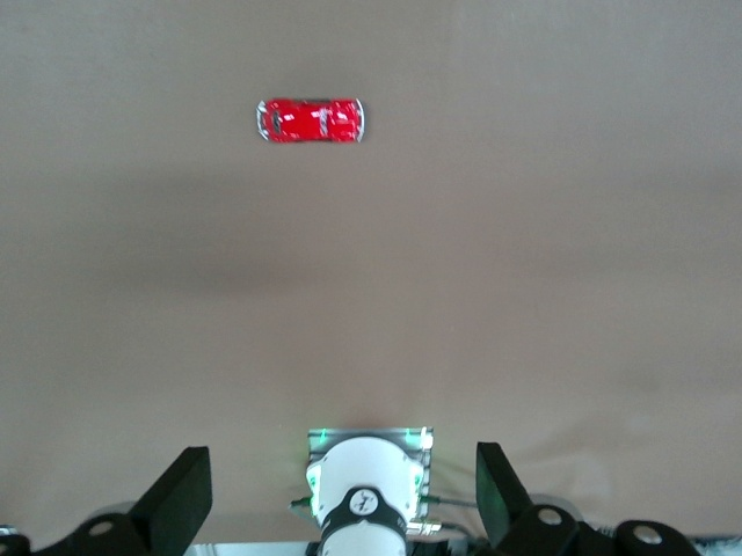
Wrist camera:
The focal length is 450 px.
Question: Estimate how much forward motion is left before the fingertips draw level with the red beetle toy. (Unit: cm) Number only.
Answer: 34.4

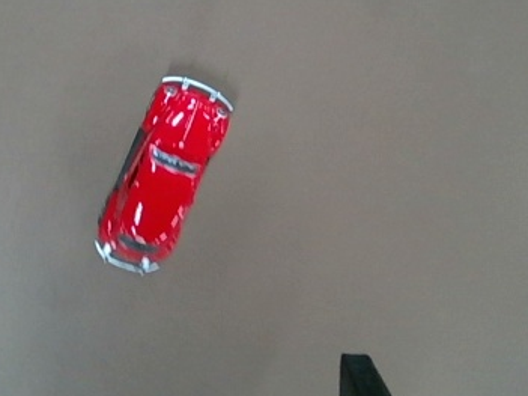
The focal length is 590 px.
Question: Estimate how much forward motion is left before the fingertips draw level with the toy. (Unit: cm) Number only.
Answer: 15.8

